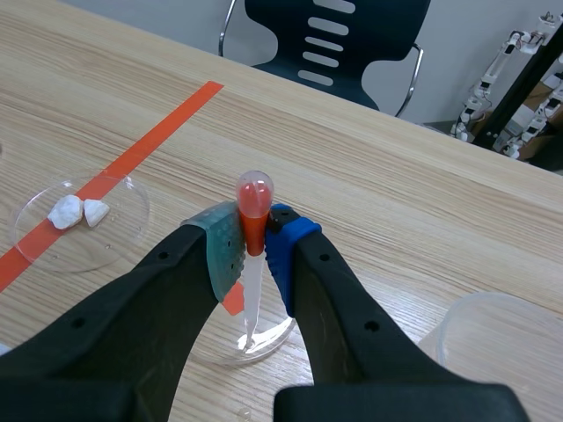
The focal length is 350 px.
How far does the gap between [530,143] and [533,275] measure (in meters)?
1.588

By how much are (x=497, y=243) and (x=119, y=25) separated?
0.524m

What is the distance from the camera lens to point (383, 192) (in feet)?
1.082

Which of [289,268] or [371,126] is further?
[371,126]

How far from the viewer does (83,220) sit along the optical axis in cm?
25.4

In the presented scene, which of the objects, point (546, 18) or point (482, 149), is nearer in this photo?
point (482, 149)

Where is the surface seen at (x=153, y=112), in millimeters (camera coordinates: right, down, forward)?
(-137, -99, 351)

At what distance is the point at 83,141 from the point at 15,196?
2.94 inches

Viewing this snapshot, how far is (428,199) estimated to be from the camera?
0.333 m

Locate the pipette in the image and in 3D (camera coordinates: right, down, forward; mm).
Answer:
[252,196], at (-9, -3, 93)

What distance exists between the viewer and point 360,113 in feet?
1.355

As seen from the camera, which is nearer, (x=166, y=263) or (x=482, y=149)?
(x=166, y=263)

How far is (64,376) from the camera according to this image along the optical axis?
4.8cm

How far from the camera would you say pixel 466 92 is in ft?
5.085

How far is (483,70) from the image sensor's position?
1488 mm

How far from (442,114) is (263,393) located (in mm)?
1725

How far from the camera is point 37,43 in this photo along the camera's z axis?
15.74 inches

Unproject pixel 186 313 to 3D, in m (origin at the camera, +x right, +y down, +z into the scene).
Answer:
(-0.024, 0.025, 0.083)
